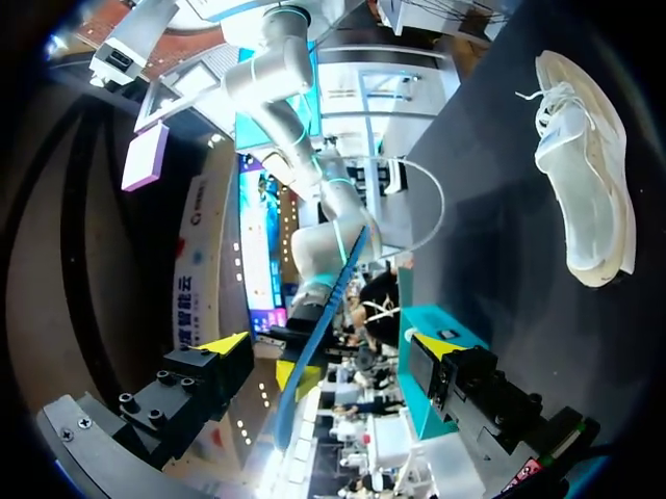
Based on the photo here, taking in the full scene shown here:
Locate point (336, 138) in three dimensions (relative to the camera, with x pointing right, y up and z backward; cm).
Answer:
(7.4, 158.5, -271.8)

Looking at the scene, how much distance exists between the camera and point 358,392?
501.5 cm

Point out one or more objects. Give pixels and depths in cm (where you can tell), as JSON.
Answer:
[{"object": "insole", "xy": [321, 325]}, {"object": "tabletop", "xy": [500, 239], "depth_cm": 36.0}, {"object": "shoe", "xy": [588, 167]}]

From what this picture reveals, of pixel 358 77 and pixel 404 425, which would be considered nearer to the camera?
pixel 404 425

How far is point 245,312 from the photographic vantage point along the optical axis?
6.39 m

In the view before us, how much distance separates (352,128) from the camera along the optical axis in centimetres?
381.6

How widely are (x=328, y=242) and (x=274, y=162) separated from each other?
15.180 feet

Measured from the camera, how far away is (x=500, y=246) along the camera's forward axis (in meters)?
0.36

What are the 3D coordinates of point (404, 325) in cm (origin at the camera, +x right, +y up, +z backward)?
(26.1, -25.4, -72.8)

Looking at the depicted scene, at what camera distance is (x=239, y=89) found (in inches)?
12.29

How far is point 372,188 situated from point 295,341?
2228mm

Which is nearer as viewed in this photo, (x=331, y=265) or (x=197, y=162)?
(x=331, y=265)

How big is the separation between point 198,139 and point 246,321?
542.4 cm

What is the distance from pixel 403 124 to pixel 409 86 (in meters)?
0.67

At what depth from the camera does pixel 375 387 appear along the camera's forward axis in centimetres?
427.8

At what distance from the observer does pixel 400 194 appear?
3.44 m

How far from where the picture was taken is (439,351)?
78mm

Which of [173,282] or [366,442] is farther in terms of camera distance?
[173,282]
